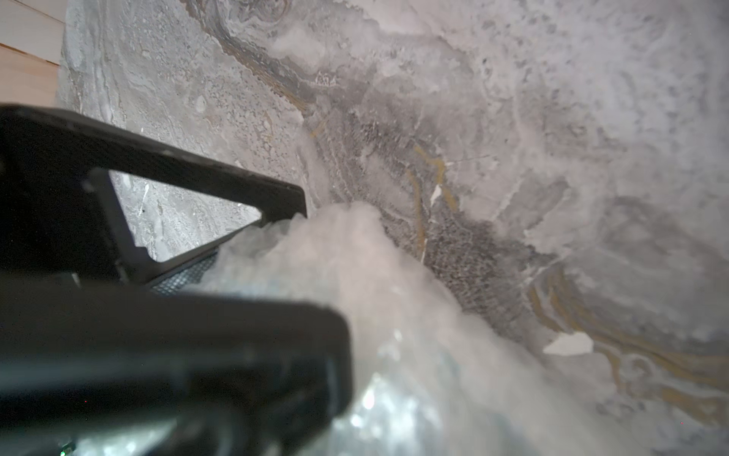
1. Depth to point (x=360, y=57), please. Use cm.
Looks like 11.2 centimeters.
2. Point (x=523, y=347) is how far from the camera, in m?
Somewhere near 0.087 meters.
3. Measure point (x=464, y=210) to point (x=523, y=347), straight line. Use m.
approx 0.048 meters
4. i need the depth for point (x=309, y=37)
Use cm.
12.4 centimeters from the camera.
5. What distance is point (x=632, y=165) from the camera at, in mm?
Around 73 millimeters.
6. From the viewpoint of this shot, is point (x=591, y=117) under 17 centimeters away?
yes
